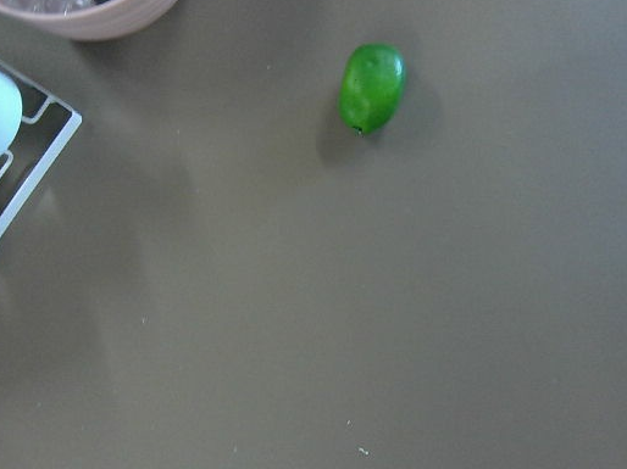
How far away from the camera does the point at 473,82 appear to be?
46.6 cm

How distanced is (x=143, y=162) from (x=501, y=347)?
12.73 inches

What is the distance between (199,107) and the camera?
478 millimetres

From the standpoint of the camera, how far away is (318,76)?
47.6cm

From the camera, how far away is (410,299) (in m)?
0.44

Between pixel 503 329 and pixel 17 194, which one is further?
pixel 17 194

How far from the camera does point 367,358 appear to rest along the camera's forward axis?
1.432 ft

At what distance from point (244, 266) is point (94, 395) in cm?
15.4

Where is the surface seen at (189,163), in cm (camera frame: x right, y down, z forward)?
(-10.1, -5.8, 47.1)

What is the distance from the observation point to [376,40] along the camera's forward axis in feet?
1.57

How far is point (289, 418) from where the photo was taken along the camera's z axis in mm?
434

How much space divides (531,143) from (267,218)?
222mm

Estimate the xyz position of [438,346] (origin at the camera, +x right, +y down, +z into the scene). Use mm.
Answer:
(97, 87, 434)

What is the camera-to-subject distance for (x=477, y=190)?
0.45m

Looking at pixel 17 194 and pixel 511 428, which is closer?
pixel 511 428

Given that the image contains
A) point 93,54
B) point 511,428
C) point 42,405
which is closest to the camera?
point 511,428

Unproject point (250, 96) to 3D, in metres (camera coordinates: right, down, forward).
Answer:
(-0.052, -0.114, 0.477)

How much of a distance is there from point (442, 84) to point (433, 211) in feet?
0.35

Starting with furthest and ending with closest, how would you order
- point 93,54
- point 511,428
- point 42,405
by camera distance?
point 93,54, point 42,405, point 511,428

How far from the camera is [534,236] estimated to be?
0.44 metres

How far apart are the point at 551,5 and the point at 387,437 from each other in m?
0.38

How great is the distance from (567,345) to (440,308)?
100 millimetres

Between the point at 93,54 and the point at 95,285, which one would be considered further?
the point at 93,54
